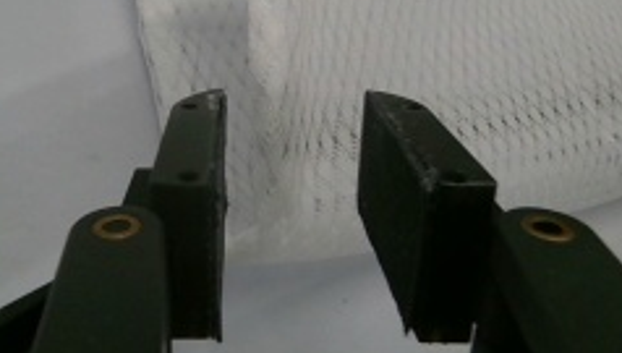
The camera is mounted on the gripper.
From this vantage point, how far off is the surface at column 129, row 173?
15.0 centimetres.

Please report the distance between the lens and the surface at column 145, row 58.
16.4 centimetres.

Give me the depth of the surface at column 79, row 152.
14.5 centimetres.

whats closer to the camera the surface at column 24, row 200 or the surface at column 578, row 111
The surface at column 24, row 200.

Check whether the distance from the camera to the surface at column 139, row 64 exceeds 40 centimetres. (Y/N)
N.

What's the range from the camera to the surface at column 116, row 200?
14.6 centimetres.

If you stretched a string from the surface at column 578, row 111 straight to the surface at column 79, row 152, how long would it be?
16.5 centimetres.

